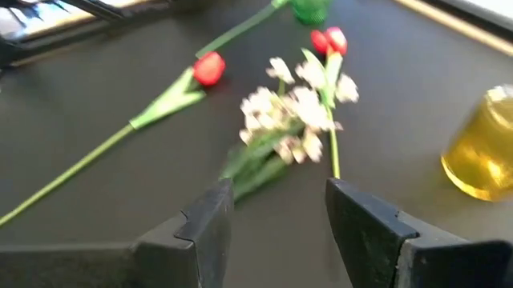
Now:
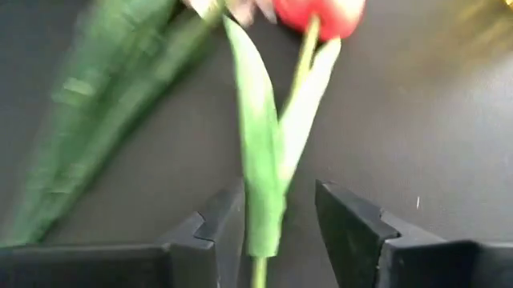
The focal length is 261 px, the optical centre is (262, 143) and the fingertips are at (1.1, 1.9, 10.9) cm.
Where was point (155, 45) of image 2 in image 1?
[257, 167]
